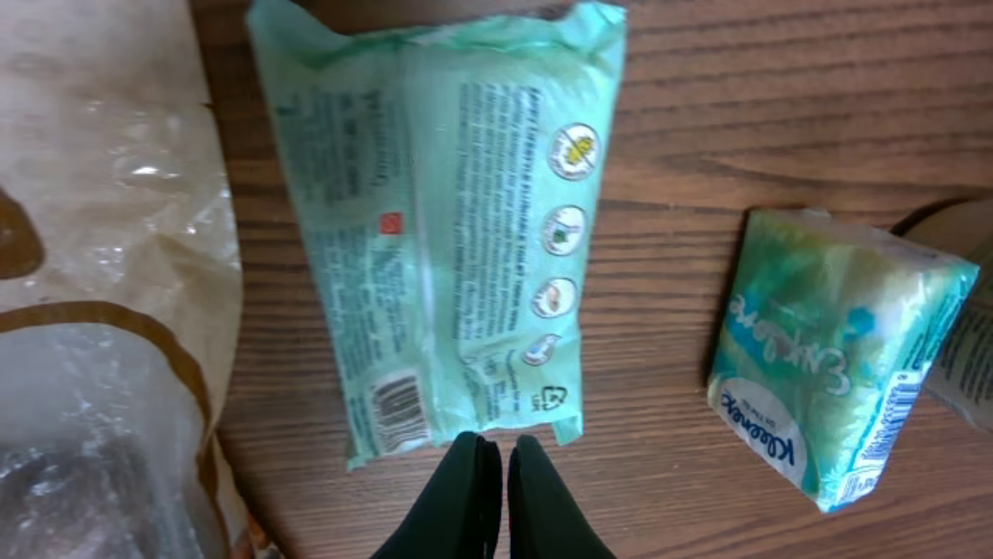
If the wrist camera were remounted upside down, on which side of the gripper would the teal packet located at (x=849, y=295) show up in its photos, right or left? Left.
Pushing the teal packet located at (x=849, y=295) rightward: does that bring it nearer the image centre? No.
